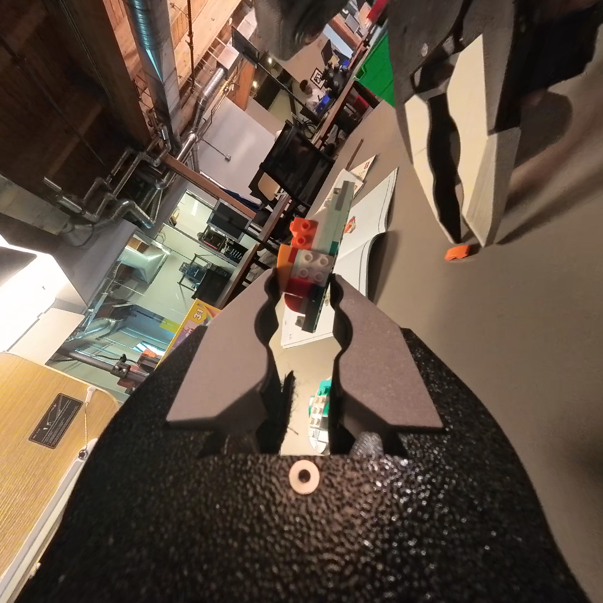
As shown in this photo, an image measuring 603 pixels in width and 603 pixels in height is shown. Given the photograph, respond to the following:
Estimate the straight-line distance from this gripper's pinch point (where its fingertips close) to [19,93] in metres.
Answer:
4.41

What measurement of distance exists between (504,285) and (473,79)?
0.10m

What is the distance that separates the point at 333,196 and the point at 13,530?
23.00 inches

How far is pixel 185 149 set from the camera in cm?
485.7

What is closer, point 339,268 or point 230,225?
point 339,268

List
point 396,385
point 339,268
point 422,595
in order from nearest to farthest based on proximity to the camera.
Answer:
point 422,595 → point 396,385 → point 339,268

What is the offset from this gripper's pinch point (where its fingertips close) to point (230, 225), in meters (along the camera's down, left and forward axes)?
(-0.630, 0.605, 1.990)

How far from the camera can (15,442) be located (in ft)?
1.20

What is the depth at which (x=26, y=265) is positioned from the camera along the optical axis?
41.4 centimetres

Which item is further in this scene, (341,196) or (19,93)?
(19,93)

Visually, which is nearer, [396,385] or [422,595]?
[422,595]

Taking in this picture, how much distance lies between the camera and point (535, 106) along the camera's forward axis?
0.13m

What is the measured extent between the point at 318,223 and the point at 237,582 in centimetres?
12.6

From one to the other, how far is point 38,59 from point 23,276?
400.2 cm

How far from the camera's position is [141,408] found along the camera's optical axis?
6.6 cm

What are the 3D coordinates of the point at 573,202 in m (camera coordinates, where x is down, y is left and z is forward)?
(-0.052, -0.144, 0.133)

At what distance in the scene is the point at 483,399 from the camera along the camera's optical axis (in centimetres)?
12.3

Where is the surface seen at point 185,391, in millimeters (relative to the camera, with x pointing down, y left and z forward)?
(25, 32, 70)

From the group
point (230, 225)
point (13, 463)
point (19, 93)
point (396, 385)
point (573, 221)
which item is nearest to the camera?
point (396, 385)

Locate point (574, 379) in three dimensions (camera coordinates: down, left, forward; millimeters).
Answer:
(31, -108, 100)

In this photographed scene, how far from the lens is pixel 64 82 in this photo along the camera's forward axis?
3.00 meters

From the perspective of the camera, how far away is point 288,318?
0.38 m

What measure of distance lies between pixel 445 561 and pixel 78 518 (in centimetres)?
6.5

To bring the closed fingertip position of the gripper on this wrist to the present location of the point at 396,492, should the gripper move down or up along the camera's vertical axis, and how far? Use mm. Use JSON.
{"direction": "down", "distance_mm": 51}

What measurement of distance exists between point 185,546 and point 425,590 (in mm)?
38

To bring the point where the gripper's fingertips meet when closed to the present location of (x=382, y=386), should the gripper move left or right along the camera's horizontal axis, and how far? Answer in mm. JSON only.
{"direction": "right", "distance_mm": 23}

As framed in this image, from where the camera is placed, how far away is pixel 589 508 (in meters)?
0.08
